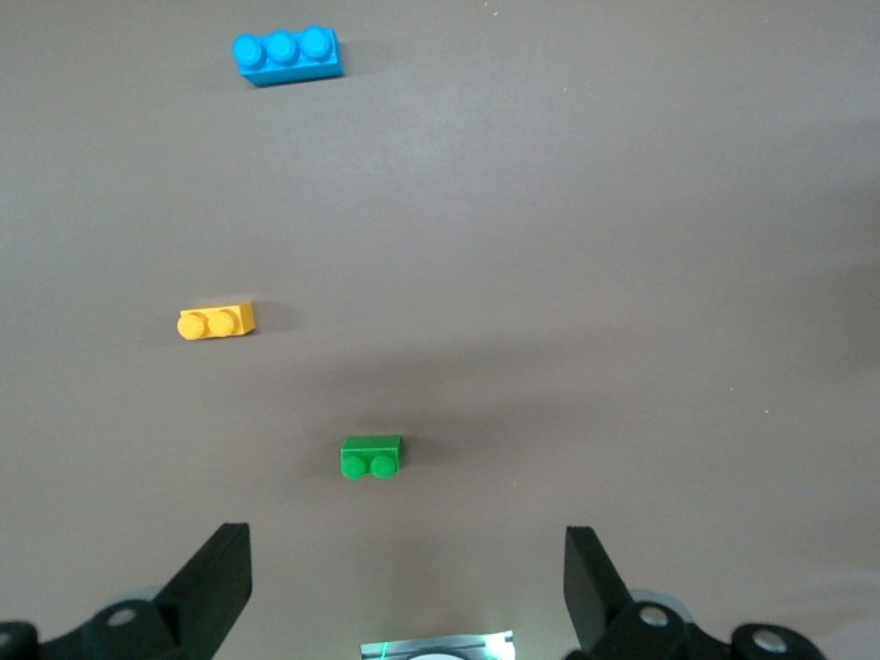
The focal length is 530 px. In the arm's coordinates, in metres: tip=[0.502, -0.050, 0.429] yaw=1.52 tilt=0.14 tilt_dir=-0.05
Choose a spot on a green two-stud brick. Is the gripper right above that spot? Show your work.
Green two-stud brick: at (374, 454)
Going straight down, the gripper lands at: (434, 302)
Gap right in the picture ≈ -0.068 m
Gap up in the picture ≈ -0.157 m
Picture right, in the arm's axes = (cos(yaw), sin(yaw)) = (cos(1.52), sin(1.52)) = (0.051, 0.999)
Picture up, in the arm's axes = (-sin(yaw), cos(yaw)) = (-0.999, 0.051)
Move = gap right * picture right + gap up * picture up = -0.068 * (0.051, 0.999) + (-0.157) * (-0.999, 0.051) = (0.153, -0.076) m
Goal = tip + move = (0.502, -0.050) + (0.153, -0.076) = (0.655, -0.126) m
Length of the move = sqrt(0.153^2 + (-0.076)^2) = 0.171 m
Lined up (within 0.02 m)? 0.171 >= 0.02, so no
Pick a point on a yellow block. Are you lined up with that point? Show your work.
Yellow block: at (230, 319)
Going straight down, the gripper lands at: (434, 302)
Gap right in the picture ≈ -0.206 m
Gap up in the picture ≈ -0.004 m
Picture right, in the arm's axes = (cos(yaw), sin(yaw)) = (cos(1.52), sin(1.52)) = (0.051, 0.999)
Picture up, in the arm's axes = (-sin(yaw), cos(yaw)) = (-0.999, 0.051)
Move = gap right * picture right + gap up * picture up = -0.206 * (0.051, 0.999) + (-0.004) * (-0.999, 0.051) = (-0.007, -0.206) m
Goal = tip + move = (0.502, -0.050) + (-0.007, -0.206) = (0.495, -0.256) m
Length of the move = sqrt((-0.007)^2 + (-0.206)^2) = 0.206 m
Lined up (within 0.02 m)? 0.206 >= 0.02, so no
